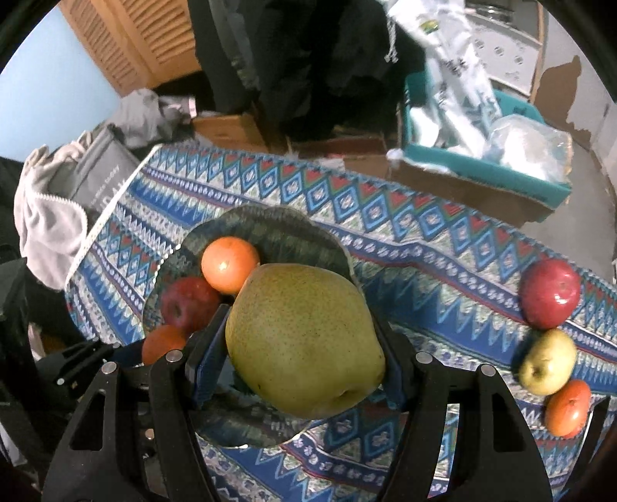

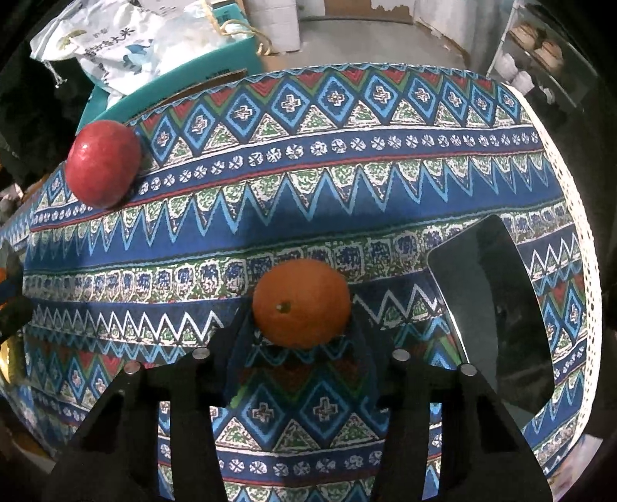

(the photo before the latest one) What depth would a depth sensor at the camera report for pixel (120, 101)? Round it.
0.57m
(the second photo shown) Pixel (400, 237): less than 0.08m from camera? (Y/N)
N
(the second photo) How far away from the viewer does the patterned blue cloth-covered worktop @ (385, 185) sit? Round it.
0.15m
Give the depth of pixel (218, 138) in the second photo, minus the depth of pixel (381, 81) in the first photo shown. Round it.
-0.20m
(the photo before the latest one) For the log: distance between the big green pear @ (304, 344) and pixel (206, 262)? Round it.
0.19m
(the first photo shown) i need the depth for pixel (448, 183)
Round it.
0.33m
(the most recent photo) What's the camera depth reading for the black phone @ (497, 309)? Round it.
0.11m
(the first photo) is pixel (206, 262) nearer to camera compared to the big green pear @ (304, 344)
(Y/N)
N
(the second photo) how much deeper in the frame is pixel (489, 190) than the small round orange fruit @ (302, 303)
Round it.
0.04m
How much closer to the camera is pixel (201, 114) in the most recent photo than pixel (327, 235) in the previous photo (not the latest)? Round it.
0.05m
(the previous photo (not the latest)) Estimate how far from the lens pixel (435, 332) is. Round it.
0.17m
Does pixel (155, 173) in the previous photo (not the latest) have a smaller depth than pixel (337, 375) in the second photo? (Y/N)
N
